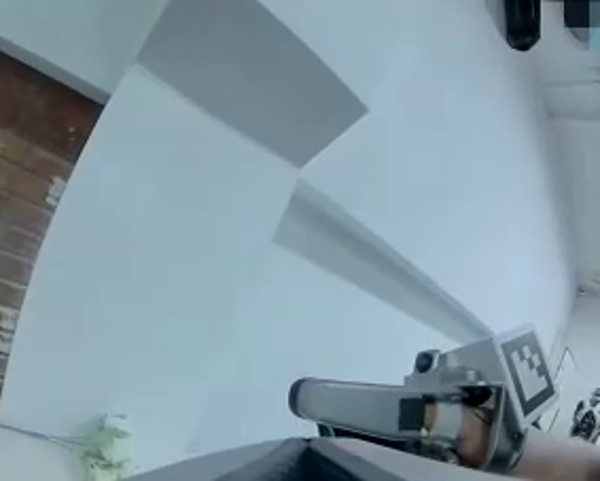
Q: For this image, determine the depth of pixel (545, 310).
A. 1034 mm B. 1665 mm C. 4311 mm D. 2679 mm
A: D
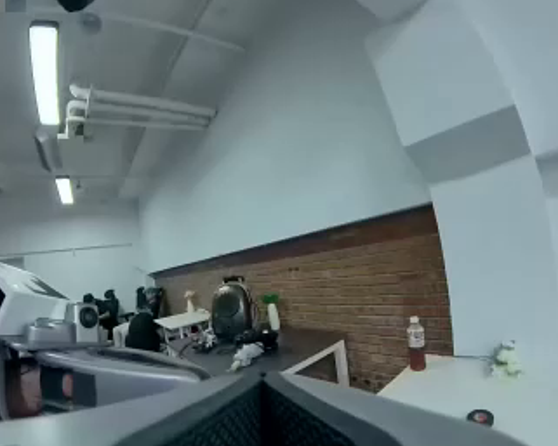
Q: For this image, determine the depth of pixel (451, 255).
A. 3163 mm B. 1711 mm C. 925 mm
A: C
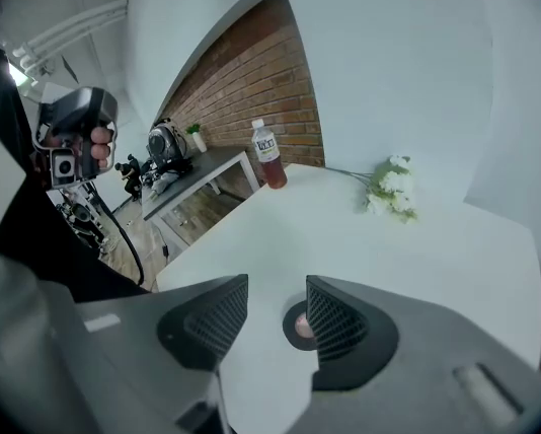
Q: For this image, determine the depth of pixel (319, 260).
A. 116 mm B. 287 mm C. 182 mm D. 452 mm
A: B
